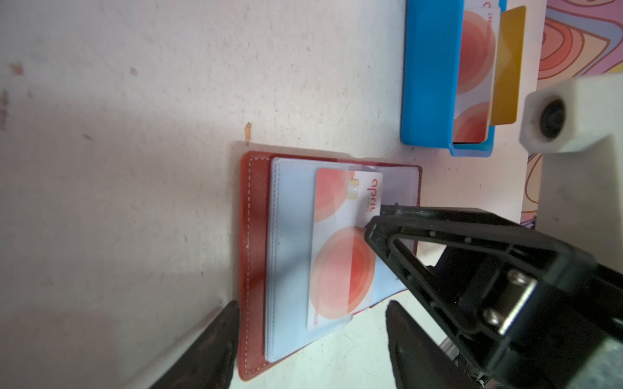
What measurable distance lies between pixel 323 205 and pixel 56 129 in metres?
0.100

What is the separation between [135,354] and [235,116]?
96 millimetres

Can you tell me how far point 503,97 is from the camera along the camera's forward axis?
182mm

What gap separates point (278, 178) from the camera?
0.332 ft

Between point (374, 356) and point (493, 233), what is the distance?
5.71 inches

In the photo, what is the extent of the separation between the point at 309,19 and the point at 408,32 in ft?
0.305

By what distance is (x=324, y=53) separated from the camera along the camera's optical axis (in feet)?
0.392

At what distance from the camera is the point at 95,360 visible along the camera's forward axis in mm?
76

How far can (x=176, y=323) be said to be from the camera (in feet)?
0.297

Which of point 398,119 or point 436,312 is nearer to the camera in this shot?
point 436,312

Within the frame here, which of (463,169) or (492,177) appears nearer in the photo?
(463,169)

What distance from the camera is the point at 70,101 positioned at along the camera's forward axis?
0.216 feet

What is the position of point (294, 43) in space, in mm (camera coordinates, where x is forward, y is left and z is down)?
(108, 10, -68)

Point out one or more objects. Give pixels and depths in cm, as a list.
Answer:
- yellow card (507,67): 17.9 cm
- blue tray (427,84): 15.0 cm
- red card holder (256,236): 10.1 cm

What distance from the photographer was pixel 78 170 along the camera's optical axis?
0.069m

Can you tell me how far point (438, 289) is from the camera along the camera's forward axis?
0.115 meters

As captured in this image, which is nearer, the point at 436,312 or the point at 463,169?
the point at 436,312

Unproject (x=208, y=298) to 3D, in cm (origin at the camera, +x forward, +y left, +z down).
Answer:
(9.8, 4.7, 4.5)
